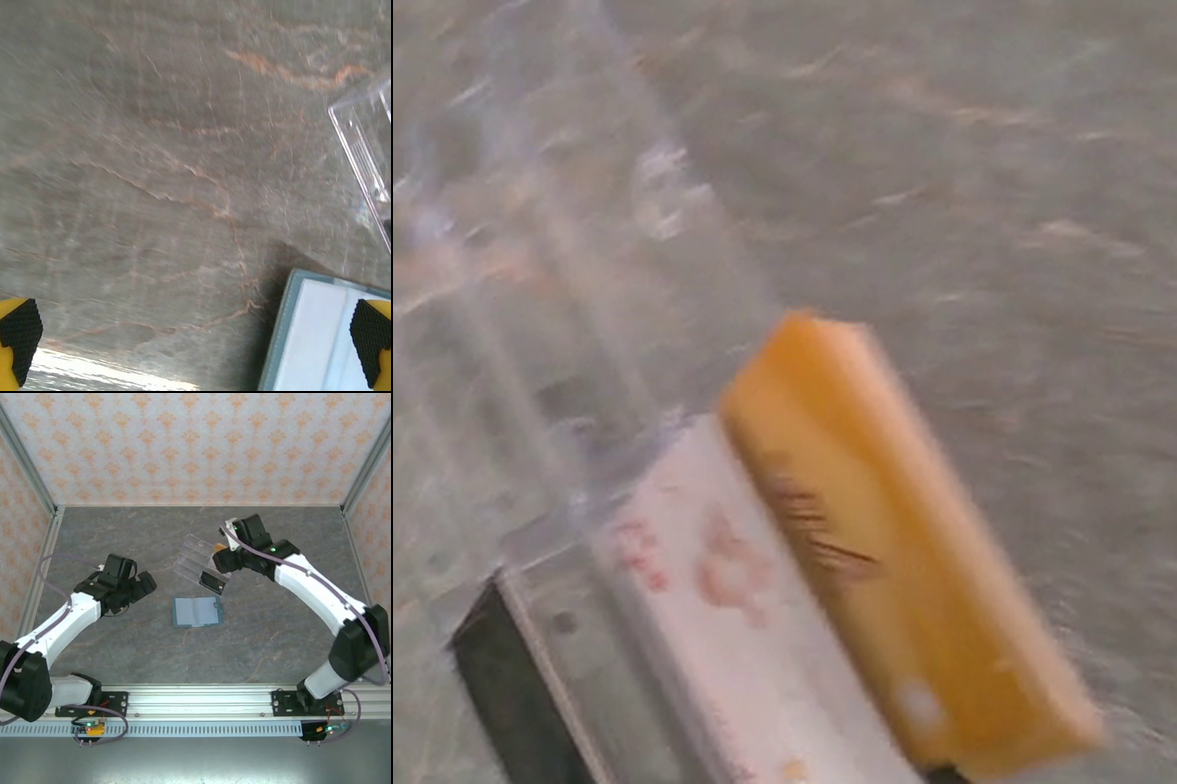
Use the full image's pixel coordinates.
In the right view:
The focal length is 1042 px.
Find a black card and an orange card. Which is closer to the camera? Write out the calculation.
Black card: pixel (546, 758), depth ~ 24.6 cm
Orange card: pixel (891, 545), depth ~ 18.9 cm
Depths: 18.9 < 24.6
Closer to the camera: orange card
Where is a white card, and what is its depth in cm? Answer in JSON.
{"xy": [745, 639], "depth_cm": 21.2}
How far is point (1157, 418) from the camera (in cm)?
31.4
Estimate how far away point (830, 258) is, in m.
0.326
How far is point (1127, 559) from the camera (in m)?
0.302
